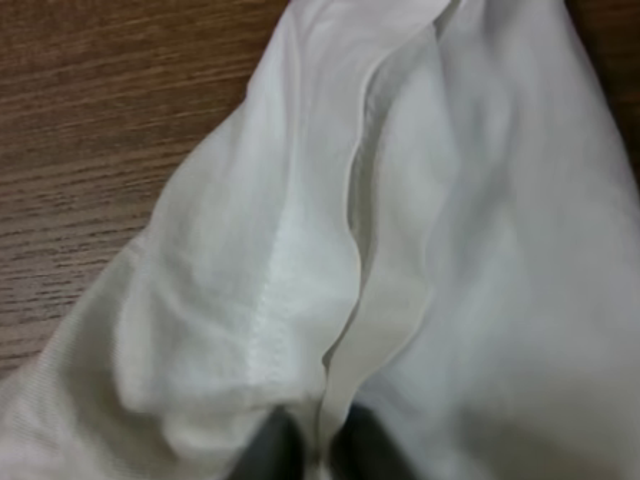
(1) how much distance between gripper fingers and the white cloth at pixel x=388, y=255
Report lengths in metres. Leave out the unit.
Solution: 0.04
